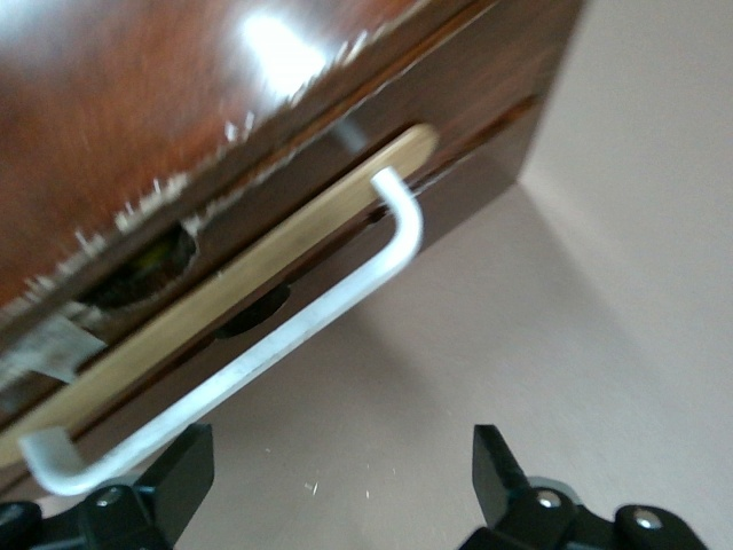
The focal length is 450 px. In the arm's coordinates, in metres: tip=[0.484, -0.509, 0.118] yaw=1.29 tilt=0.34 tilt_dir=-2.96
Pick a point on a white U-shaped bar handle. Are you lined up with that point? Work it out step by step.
White U-shaped bar handle: pixel (57, 466)
Spot straight below the gripper: (387, 416)
Gap right in the image: about -0.097 m
Gap up in the image: about -0.004 m
Image right, in the arm's axes = (cos(yaw), sin(yaw)) = (cos(1.29), sin(1.29)) = (0.277, 0.961)
Image up, in the arm's axes = (-sin(yaw), cos(yaw)) = (-0.961, 0.277)
Move = gap right * image right + gap up * image up = -0.097 * (0.277, 0.961) + (-0.004) * (-0.961, 0.277) = (-0.023, -0.094) m
New position = tip + move = (0.484, -0.509) + (-0.023, -0.094) = (0.461, -0.603) m
Length of the move = sqrt((-0.023)^2 + (-0.094)^2) = 0.097 m
Lined up (within 0.02 m)? 0.097 >= 0.02, so no
